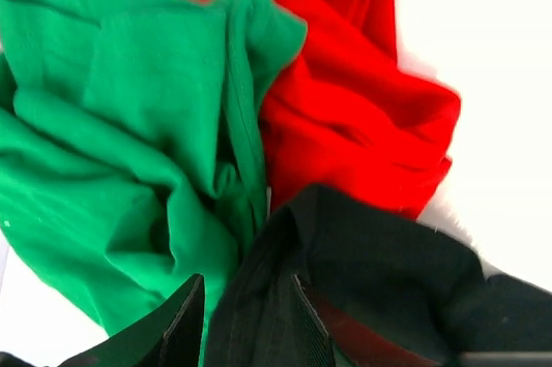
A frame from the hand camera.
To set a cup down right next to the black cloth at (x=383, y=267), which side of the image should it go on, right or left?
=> right
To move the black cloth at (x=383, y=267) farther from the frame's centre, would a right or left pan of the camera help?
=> left
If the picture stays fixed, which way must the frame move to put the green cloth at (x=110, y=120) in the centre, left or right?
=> left
